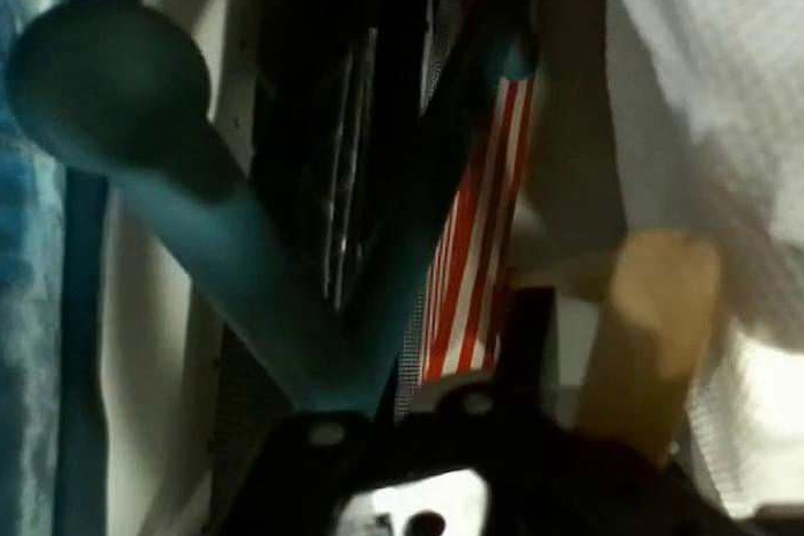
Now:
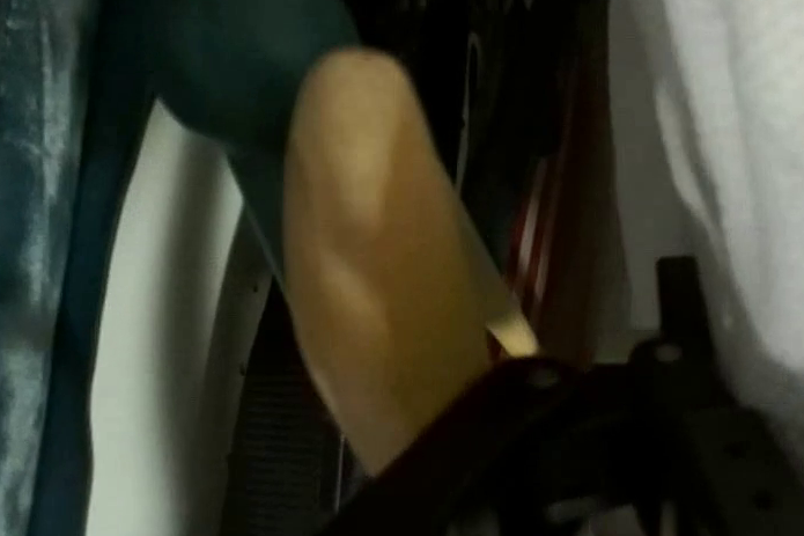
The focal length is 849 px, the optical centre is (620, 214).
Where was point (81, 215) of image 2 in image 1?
[73, 207]
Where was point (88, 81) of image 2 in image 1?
hidden
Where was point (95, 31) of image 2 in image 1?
hidden
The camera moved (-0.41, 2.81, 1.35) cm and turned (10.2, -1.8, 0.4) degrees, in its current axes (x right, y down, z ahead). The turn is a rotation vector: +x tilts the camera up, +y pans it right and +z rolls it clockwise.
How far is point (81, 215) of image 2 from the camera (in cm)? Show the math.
Same point in image 1: (73, 207)
Lens distortion: small
Without the rotation = (73, 207) rotated by (-10.2, 1.8, -0.4) degrees = (103, 362)
Disparity in y = 362 - 215 = 147 px
Pixels from centre = 362 - 214 = 148 px
Depth = (focal length × move down - pixels from centre × move ahead) / disparity = (849 × 2.81 - 148 × 1.35) / 147 = (2385.69 - 199.8) / 147 = 2185.89 / 147 = 14.9 cm
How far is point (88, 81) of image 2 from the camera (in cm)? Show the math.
Same point in image 1: hidden, so can't triangulate
Depth by eye ≈ 15.5 cm
